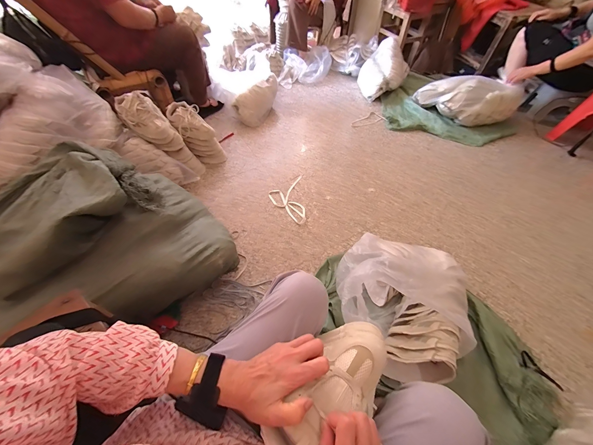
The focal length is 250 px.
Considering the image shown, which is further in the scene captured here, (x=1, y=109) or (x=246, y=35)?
(x=246, y=35)

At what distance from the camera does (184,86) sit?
5.344 ft

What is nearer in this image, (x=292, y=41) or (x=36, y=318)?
(x=36, y=318)

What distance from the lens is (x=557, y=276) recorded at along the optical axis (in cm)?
101.9

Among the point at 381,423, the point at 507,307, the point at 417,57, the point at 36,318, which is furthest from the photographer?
the point at 417,57

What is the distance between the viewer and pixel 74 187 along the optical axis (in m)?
0.623

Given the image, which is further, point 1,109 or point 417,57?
point 417,57

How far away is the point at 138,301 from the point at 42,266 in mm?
224

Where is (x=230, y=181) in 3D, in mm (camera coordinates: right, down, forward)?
(-336, -208, 1279)

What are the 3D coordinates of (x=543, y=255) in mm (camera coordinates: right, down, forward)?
(1061, 143, 1080)

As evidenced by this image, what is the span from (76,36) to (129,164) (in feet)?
2.452

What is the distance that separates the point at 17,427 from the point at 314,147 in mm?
1438

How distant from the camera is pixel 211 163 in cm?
135.7

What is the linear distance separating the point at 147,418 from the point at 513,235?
1.457m

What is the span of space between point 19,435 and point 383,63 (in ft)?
7.136

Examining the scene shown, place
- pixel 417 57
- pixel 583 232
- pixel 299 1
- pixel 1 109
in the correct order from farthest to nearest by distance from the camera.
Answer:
pixel 417 57
pixel 299 1
pixel 583 232
pixel 1 109

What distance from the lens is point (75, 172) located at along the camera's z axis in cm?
67.4

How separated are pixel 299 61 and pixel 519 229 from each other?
1760mm

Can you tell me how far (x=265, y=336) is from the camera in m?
0.419

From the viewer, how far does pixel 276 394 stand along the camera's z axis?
322 millimetres

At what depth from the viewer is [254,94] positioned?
151.1 cm

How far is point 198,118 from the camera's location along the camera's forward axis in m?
1.212

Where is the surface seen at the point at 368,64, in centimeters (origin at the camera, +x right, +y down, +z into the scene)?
(52.8, -116.0, 184.9)
